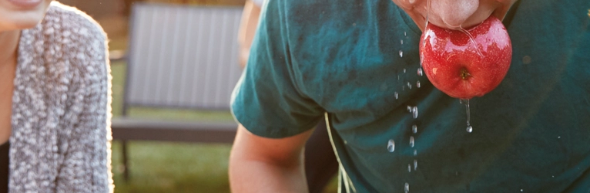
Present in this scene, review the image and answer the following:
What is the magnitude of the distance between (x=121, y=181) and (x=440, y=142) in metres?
4.69

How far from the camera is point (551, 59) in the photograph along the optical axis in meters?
1.43

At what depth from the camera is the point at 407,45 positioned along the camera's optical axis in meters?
1.48

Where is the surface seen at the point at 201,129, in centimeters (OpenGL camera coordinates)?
(-51, -18, -523)

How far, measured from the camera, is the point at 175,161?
6.87 metres

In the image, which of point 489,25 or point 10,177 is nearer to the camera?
point 489,25

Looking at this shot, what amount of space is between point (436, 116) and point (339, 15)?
229mm

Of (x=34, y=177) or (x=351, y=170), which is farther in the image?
(x=34, y=177)

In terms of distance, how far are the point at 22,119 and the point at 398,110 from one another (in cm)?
96

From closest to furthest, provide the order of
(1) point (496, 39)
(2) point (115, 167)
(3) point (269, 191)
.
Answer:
(1) point (496, 39) < (3) point (269, 191) < (2) point (115, 167)

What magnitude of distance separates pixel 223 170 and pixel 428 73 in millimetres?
5338

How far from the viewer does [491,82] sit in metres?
1.20

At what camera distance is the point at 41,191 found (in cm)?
212

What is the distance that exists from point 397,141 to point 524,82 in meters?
0.24

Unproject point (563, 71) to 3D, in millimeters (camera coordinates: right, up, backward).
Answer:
(416, 38, -1436)

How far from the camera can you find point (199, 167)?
21.6ft

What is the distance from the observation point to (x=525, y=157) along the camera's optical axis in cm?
152

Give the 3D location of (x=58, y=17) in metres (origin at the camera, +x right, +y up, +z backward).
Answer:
(-0.54, 0.18, -2.21)

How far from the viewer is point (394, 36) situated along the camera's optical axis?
1.49 m

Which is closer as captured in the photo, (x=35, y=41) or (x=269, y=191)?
(x=269, y=191)

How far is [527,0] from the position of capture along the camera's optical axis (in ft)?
4.67

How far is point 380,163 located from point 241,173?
27cm

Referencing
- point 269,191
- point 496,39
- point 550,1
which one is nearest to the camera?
point 496,39
